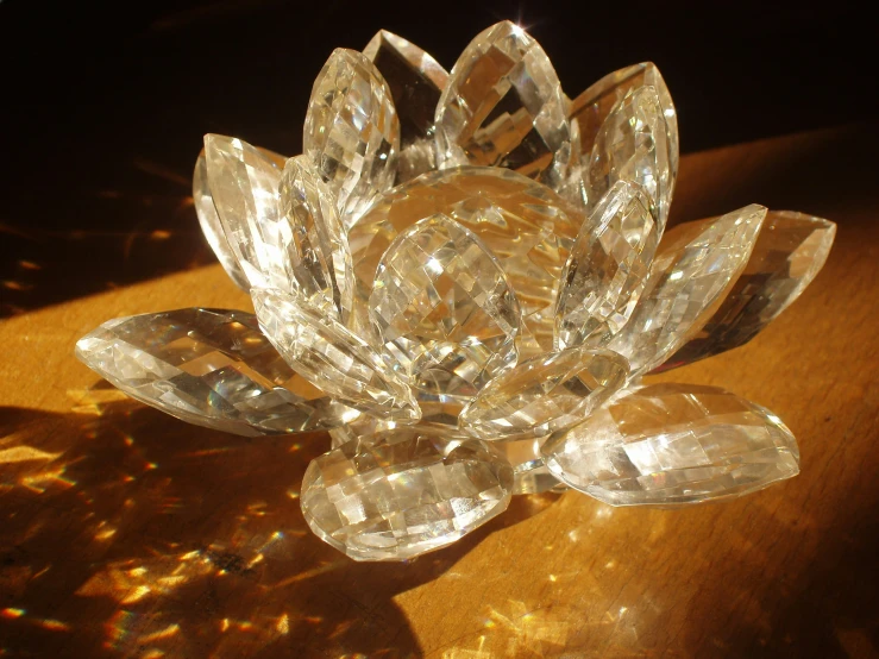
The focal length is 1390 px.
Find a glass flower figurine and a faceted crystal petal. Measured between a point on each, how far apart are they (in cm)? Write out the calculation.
Glass flower figurine: at (476, 301), depth: about 23.6 cm
Faceted crystal petal: at (209, 372), depth: about 24.9 cm
Gap in the image plane: about 4.9 cm
Depth gap = 24.9 - 23.6 = 1.3 cm
Straight-line distance = sqrt(gap in the image plane^2 + depth gap^2) = sqrt(4.9^2 + 1.3^2) = 5.1 cm
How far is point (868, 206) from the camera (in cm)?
33.1
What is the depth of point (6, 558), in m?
0.265
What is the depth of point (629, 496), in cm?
24.2
